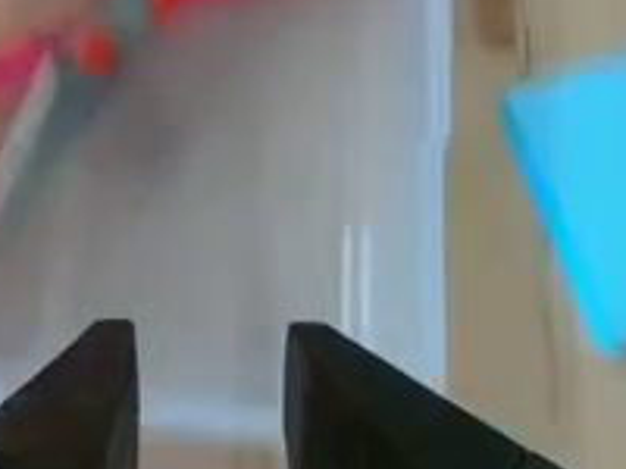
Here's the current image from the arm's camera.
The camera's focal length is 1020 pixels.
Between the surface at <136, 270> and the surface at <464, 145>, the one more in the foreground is the surface at <136, 270>.
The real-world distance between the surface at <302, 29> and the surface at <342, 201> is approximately fifty millimetres.
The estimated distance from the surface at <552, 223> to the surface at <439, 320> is forty-eight millimetres.
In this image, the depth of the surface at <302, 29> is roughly two hundred eighty-six millimetres.
